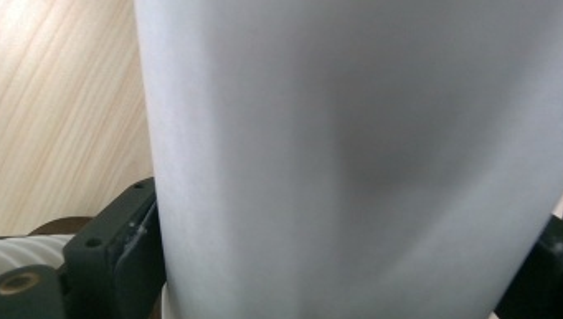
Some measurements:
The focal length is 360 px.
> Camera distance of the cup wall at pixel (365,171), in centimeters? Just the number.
4.7
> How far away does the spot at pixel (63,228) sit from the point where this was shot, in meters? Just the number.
0.217
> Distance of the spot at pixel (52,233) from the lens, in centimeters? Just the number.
21.5
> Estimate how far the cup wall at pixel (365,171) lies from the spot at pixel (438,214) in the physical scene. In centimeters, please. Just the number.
1.3
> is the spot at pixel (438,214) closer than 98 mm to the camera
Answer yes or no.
Yes
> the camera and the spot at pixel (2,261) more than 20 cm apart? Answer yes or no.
No
